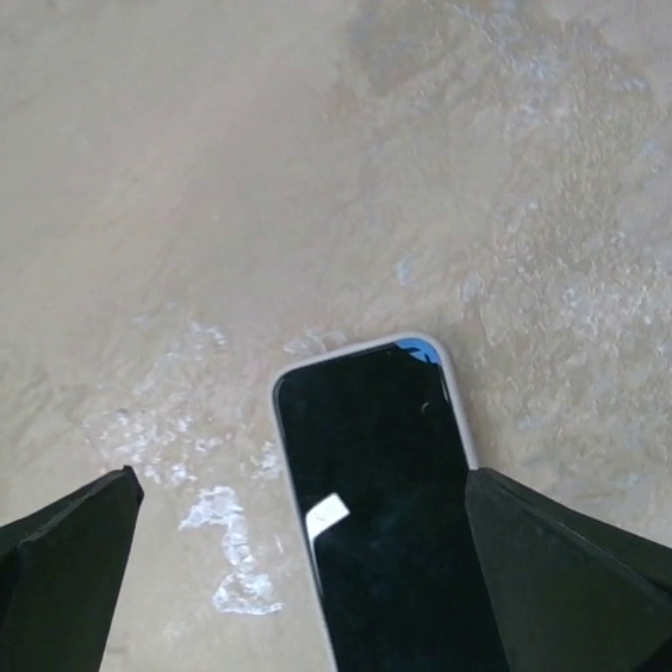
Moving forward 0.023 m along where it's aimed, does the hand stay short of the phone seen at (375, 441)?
Yes
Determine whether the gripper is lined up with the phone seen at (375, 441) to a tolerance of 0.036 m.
No
